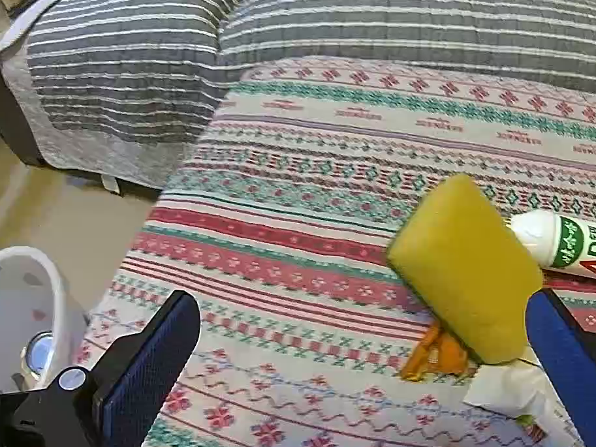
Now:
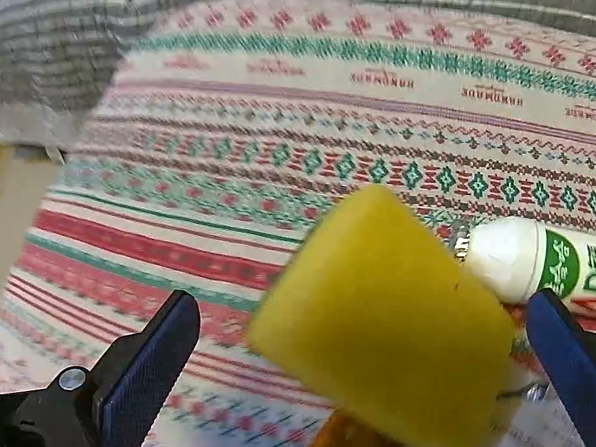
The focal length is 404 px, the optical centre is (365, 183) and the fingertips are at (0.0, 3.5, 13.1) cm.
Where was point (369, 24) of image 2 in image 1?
[427, 84]
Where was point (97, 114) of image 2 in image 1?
[207, 138]
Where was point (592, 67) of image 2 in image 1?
[593, 116]
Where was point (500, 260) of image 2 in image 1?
[531, 234]
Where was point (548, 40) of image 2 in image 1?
[560, 97]
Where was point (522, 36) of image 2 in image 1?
[540, 94]
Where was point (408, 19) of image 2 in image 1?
[456, 82]
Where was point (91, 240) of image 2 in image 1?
[216, 228]
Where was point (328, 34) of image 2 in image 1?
[396, 90]
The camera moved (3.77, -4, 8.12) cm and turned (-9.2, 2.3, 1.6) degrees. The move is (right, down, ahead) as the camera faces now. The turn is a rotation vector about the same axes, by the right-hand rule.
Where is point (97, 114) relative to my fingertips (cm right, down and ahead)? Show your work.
Same point in image 1: (207, 138)
Lens distortion: too large to triangulate
Depth by eye ≈ 24.4 cm
Right of the camera ≈ -19.5 cm
Down from the camera ≈ -5.1 cm
Offset = (right, down, depth) - fingertips = (-19.5, -5.1, 24.4) - (0.0, 3.5, 13.1) = (-19.5, -8.6, 11.3) cm
Between the fingers? no
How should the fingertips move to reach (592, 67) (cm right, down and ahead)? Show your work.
Same point in image 1: (593, 116)
Lens distortion: too large to triangulate
Depth by eye ≈ 25.5 cm
Right of the camera ≈ 16.8 cm
Down from the camera ≈ -8.6 cm
Offset = (right, down, depth) - fingertips = (16.8, -8.6, 25.5) - (0.0, 3.5, 13.1) = (16.8, -12.1, 12.4) cm
Between the fingers? no
